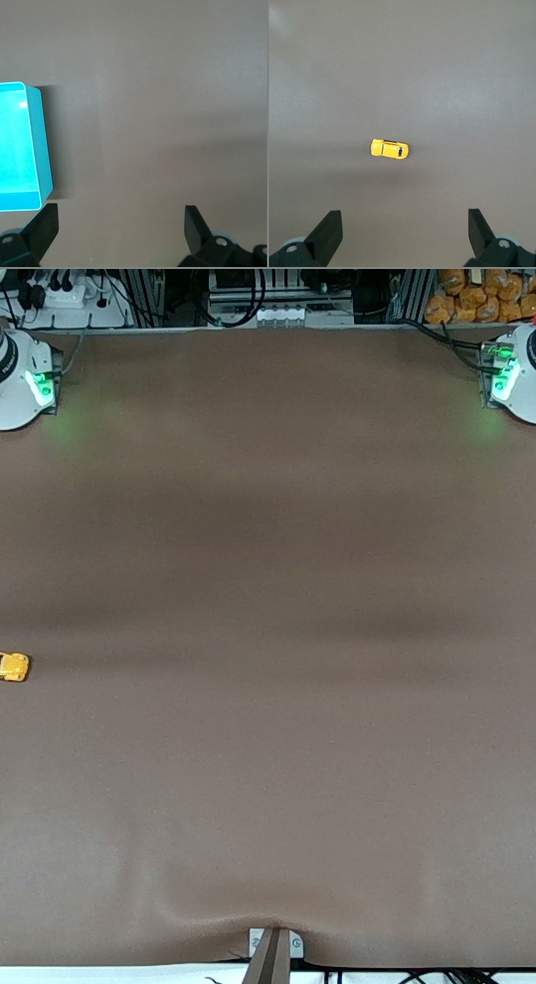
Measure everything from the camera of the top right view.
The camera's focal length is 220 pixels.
Q: how far away is the yellow beetle car located at (390,149) from the camera in this shot
Say it as you would aloud.
A: twenty-three inches
Q: does the gripper need to shift right to line up with the yellow beetle car located at (390,149)
A: no
